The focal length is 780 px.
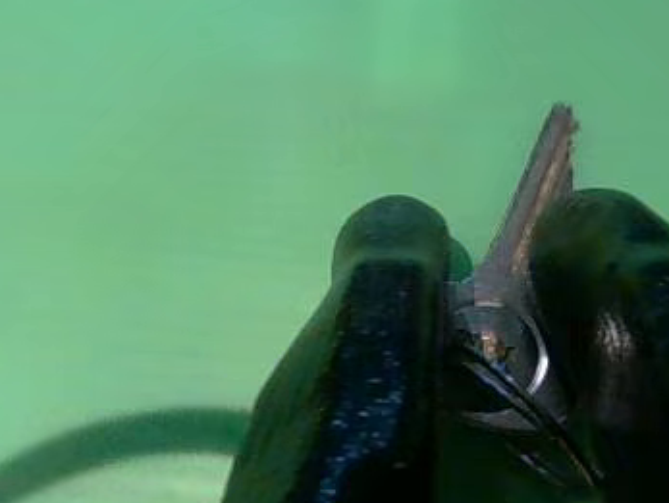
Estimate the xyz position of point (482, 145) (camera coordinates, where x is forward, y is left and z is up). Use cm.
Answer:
(10.5, -2.0, 1.4)

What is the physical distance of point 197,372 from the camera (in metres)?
0.10

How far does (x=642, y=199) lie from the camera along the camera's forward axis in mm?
95

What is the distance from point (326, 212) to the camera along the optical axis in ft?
0.34

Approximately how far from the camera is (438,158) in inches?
4.10

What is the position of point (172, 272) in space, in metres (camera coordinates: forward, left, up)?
(0.105, 0.020, -0.003)

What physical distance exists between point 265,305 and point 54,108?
47 mm

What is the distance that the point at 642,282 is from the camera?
0.251ft

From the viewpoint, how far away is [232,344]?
3.86 inches

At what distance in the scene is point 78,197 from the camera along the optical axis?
0.11 meters

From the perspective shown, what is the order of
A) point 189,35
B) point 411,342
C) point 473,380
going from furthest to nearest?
point 189,35 → point 473,380 → point 411,342

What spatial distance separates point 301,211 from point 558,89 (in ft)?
0.13

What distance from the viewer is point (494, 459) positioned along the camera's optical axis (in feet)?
0.30

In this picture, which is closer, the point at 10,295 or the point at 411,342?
the point at 411,342

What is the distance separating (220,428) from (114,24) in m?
0.07

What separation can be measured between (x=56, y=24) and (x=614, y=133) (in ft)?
0.28

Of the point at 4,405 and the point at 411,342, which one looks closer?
the point at 411,342

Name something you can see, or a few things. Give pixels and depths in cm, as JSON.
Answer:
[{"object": "key", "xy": [525, 214], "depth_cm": 10.6}]
